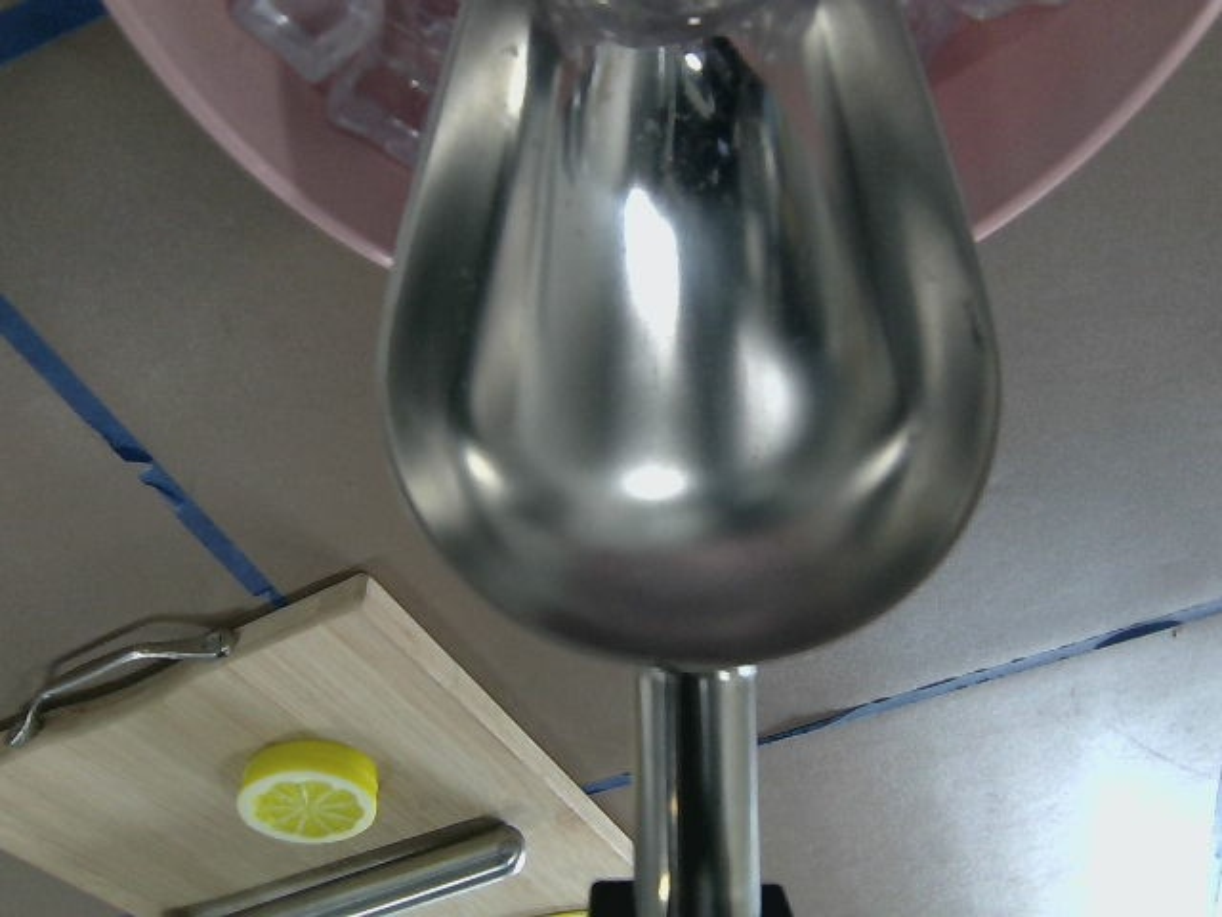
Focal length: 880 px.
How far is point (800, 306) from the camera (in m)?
0.099
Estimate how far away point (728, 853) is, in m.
0.108
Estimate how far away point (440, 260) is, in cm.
11.0
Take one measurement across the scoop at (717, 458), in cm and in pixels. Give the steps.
True span ≈ 7.7 cm
Edges: (394, 458), (991, 458)
Apparent span = 991 - 394 = 597 px
